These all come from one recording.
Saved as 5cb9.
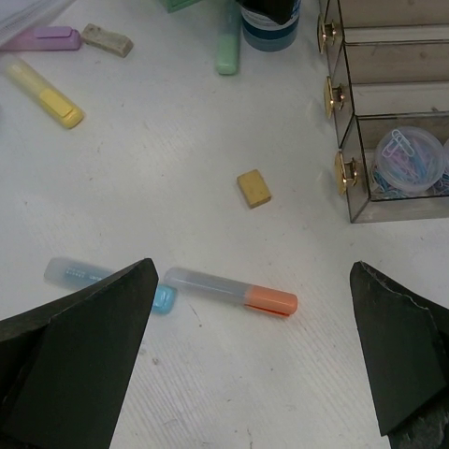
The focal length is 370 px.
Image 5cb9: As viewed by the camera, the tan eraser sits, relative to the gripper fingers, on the left.
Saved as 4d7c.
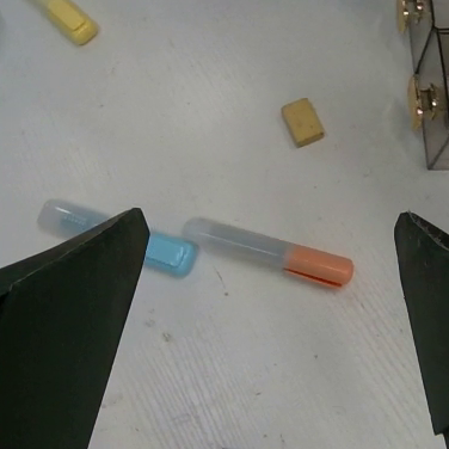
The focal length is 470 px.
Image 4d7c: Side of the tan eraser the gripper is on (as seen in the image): left
